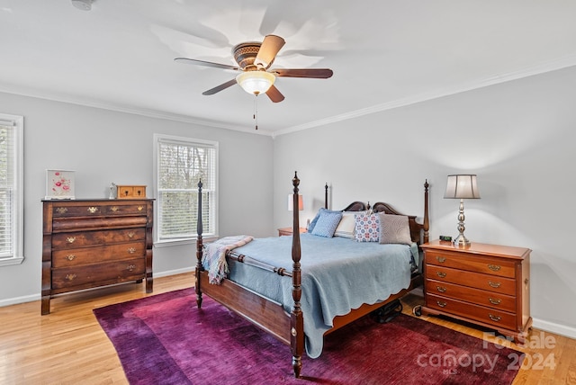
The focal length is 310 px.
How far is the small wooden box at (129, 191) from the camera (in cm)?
407.0
